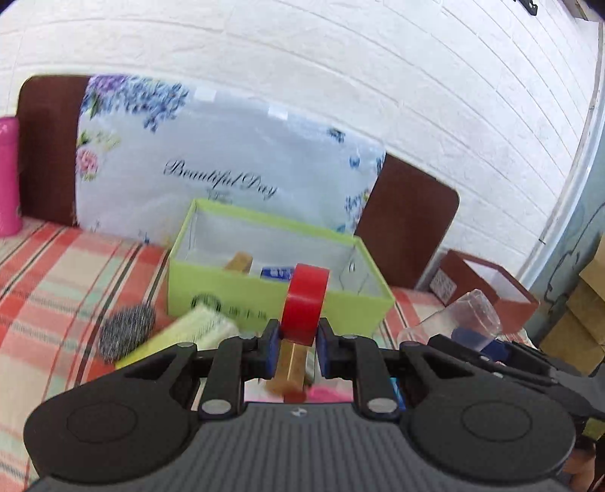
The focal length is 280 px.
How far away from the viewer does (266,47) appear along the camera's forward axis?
32.0cm

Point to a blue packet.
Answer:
(278, 273)

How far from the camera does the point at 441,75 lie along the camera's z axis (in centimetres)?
37.6

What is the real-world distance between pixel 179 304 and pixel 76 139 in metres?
0.307

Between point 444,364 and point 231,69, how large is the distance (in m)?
0.418

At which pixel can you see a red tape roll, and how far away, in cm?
(305, 303), 13.5 cm

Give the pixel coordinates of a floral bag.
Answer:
(227, 163)

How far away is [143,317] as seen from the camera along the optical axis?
249 mm

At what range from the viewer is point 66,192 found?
13.28 inches

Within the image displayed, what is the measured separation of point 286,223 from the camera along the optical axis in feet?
1.426

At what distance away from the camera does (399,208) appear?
18.96 inches

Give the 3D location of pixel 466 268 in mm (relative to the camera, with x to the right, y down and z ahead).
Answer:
(357, 28, 519)

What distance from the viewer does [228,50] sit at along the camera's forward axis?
1.025 feet

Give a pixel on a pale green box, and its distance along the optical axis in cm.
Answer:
(189,333), 24.4 cm

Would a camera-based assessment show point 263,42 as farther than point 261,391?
Yes

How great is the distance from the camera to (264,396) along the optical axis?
0.256 meters

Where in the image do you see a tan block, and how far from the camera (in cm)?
(239, 262), 40.1 cm

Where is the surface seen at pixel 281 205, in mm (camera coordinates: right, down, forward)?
(-27, -79, 435)

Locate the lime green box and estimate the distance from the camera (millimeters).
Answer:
[212, 276], 283 millimeters

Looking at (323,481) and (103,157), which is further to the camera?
(103,157)

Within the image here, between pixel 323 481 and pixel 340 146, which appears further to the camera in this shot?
pixel 340 146

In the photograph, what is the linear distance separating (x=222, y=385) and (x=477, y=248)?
0.734 metres

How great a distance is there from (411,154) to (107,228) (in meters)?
0.545
